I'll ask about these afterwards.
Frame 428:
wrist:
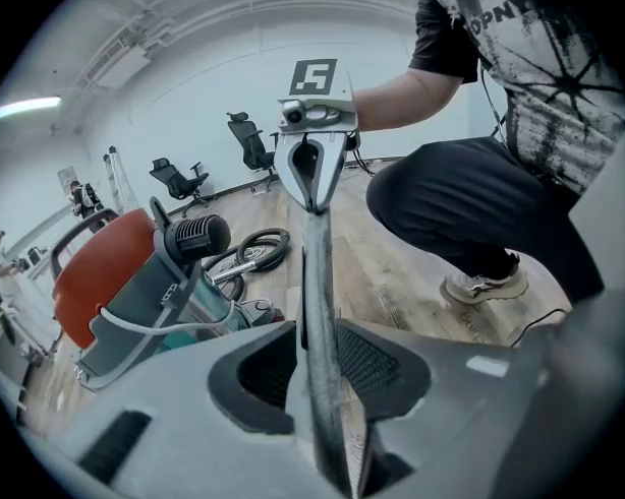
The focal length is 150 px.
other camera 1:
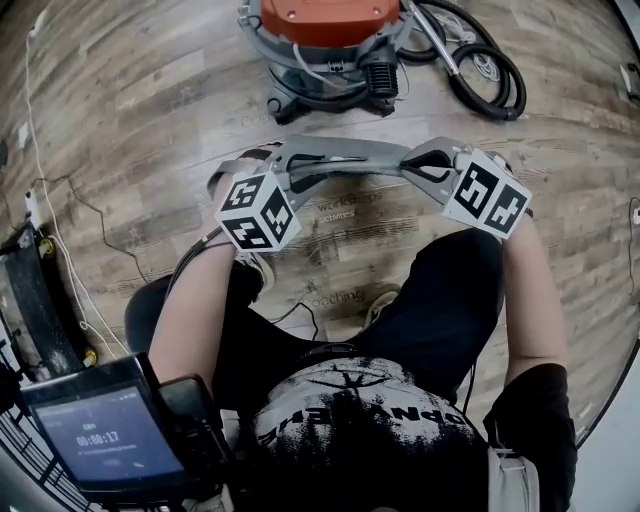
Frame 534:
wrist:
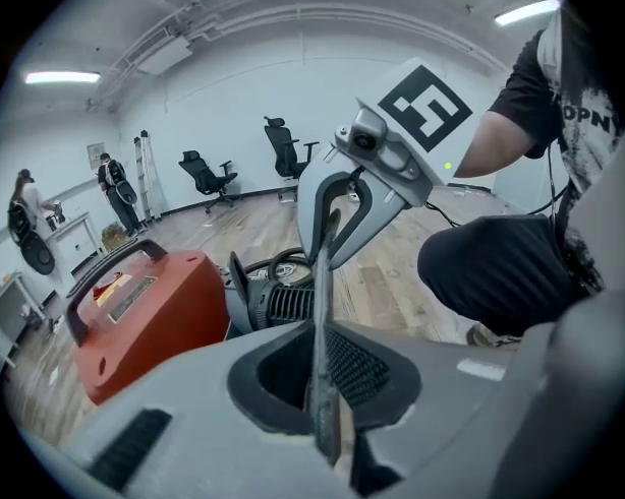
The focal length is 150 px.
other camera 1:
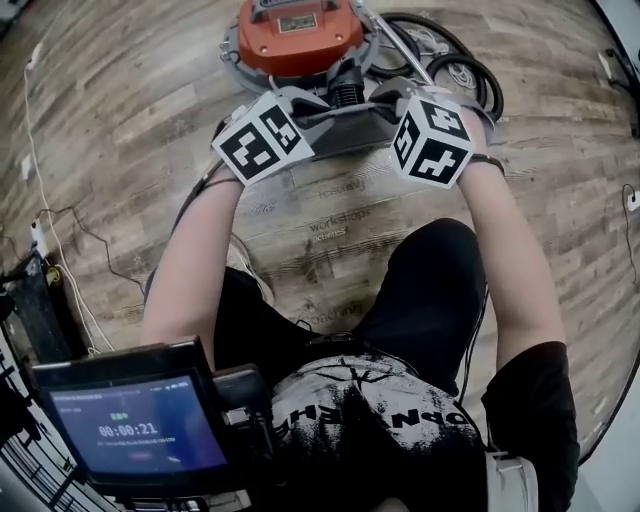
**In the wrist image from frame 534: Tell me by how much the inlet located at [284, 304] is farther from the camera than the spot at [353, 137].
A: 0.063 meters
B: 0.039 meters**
B

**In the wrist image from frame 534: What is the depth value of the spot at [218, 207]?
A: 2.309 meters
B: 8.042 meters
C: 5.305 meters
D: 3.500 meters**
A

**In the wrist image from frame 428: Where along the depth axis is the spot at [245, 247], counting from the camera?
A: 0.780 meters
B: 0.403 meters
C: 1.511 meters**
A

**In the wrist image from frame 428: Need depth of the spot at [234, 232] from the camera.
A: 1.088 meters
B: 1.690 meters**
A

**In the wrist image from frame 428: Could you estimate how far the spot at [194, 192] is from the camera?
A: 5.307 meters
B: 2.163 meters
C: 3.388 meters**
B

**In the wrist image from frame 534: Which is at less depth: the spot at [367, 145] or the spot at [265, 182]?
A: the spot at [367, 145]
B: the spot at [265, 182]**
A

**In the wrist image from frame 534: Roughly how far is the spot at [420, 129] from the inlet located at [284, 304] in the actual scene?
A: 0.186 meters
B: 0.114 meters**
A

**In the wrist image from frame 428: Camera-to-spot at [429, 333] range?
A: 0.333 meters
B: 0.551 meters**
A

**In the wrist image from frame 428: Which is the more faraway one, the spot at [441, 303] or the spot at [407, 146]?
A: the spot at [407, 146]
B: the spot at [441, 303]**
A

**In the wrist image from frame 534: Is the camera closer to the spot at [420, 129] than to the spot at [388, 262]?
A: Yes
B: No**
A

